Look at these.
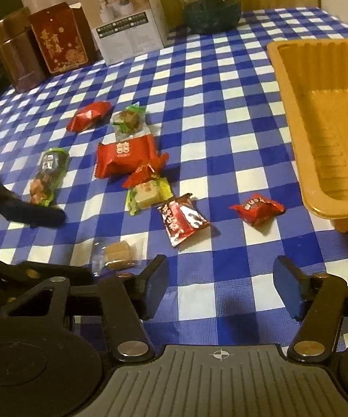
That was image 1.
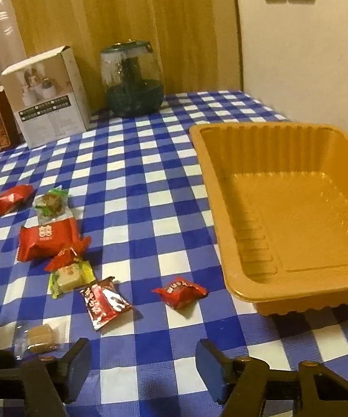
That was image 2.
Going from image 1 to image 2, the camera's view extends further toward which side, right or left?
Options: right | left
right
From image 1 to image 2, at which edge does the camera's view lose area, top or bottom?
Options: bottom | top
bottom
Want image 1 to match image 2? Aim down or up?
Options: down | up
up
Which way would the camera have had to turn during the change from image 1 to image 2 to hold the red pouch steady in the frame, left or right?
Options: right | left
left
